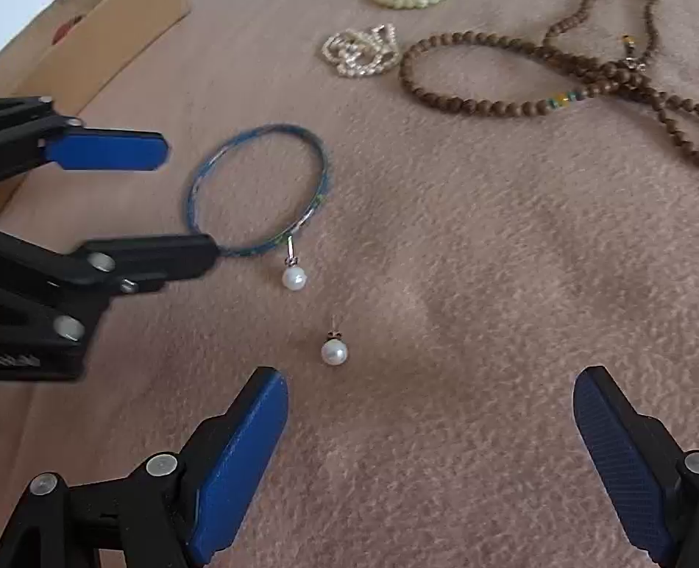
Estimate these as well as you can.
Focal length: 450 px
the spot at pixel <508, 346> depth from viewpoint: 5 inches
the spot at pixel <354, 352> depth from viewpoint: 6 inches
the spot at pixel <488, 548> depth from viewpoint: 4 inches
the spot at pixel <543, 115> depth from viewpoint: 7 inches
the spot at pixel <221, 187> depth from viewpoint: 8 inches
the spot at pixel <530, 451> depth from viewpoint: 5 inches
